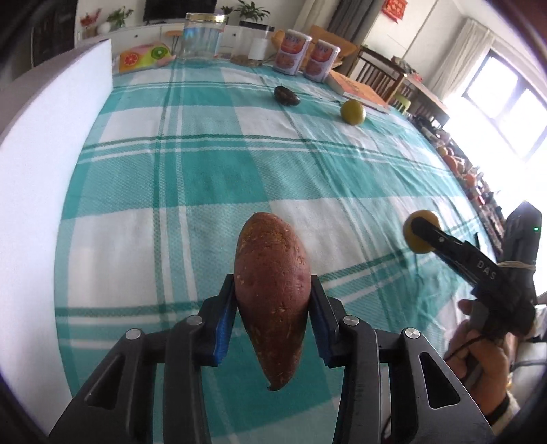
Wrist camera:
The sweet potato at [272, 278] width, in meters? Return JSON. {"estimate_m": 0.034}
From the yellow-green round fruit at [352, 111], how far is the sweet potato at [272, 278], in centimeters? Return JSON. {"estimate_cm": 36.6}
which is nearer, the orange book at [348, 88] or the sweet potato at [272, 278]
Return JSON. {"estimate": "sweet potato"}
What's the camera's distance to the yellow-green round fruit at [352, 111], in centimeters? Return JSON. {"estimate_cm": 32.9}
